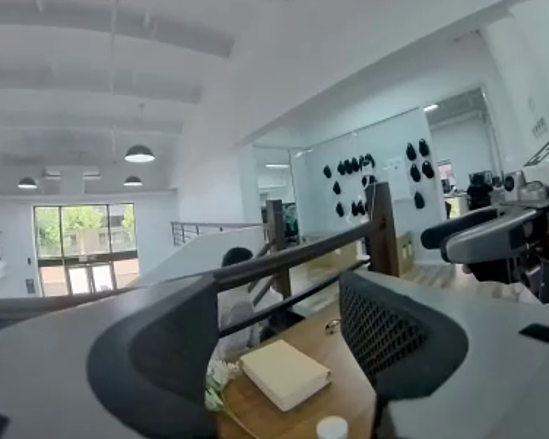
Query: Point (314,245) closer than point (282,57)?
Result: yes
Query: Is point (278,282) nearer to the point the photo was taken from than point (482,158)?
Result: yes
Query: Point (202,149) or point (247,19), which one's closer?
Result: Should be point (247,19).
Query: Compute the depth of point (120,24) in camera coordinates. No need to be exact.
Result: 177 cm, roughly.
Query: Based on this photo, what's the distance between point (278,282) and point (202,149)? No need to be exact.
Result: About 294 cm.
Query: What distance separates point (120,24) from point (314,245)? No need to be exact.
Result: 343 cm
